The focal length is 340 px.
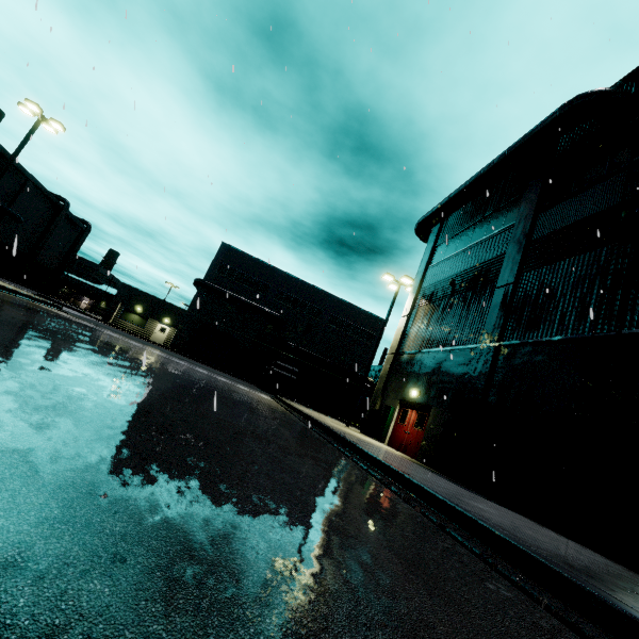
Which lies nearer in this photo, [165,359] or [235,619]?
[235,619]

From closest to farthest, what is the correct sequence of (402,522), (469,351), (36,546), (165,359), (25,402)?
(36,546), (25,402), (402,522), (469,351), (165,359)

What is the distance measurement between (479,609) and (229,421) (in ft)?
14.8

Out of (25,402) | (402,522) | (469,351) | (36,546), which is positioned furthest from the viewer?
(469,351)

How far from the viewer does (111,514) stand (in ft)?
5.36

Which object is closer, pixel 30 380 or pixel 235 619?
pixel 235 619

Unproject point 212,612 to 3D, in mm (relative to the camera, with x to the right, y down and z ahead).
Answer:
(-400, 1103, 1272)

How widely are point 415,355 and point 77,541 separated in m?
17.6

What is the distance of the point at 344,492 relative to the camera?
4158 millimetres

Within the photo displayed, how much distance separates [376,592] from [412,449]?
13.9 metres

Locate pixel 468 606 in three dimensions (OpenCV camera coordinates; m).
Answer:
(1.01, 1.95, 2.30)

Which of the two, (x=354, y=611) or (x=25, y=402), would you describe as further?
(x=25, y=402)

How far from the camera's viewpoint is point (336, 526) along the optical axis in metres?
2.80

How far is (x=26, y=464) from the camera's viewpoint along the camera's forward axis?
176cm

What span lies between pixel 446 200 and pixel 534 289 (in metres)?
9.20

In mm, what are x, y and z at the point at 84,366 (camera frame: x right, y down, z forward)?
(-3692, 757, 5356)

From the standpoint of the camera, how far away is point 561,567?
3.46 meters

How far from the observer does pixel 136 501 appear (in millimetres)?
1865

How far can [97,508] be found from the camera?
164 centimetres

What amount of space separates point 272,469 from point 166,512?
2.07 meters

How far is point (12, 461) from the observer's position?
174 centimetres

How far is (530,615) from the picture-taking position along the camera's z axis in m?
2.63

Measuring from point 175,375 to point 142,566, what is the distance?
9798 millimetres
